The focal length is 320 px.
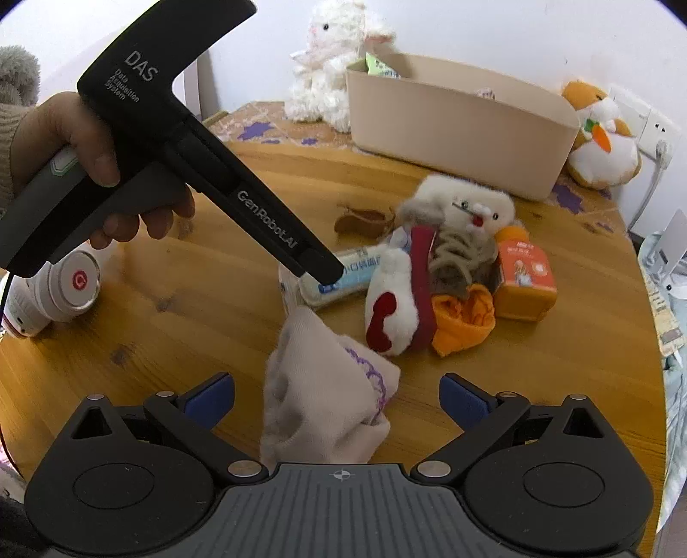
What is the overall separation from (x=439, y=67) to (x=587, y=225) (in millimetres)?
335

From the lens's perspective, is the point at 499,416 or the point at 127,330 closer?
the point at 499,416

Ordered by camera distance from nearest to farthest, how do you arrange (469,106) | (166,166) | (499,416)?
(499,416) → (166,166) → (469,106)

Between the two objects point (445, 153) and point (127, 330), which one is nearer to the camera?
point (127, 330)

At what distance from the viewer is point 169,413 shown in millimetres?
70

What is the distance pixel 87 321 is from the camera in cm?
23.2

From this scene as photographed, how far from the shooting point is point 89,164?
0.093 m

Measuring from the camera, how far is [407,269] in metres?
0.216

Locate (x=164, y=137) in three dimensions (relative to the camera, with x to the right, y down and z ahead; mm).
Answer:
(-75, -63, 104)

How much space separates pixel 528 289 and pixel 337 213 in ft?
0.662

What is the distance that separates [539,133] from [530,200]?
102 millimetres

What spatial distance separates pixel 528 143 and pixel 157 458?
15.47 inches

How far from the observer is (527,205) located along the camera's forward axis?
0.343m

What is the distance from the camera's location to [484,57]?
38.1 centimetres

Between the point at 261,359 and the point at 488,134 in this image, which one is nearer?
the point at 261,359

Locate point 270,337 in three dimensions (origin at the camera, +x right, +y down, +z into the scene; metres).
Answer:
(-0.055, 0.035, 0.227)

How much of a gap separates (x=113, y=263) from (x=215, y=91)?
533mm

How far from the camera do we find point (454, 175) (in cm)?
37.4

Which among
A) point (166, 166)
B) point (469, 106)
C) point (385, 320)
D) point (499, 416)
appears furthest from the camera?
point (469, 106)

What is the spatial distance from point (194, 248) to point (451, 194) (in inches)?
10.05

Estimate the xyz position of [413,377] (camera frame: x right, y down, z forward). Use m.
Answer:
(0.047, 0.061, 0.211)

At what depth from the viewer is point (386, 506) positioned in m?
0.045

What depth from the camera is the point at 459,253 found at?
0.782ft
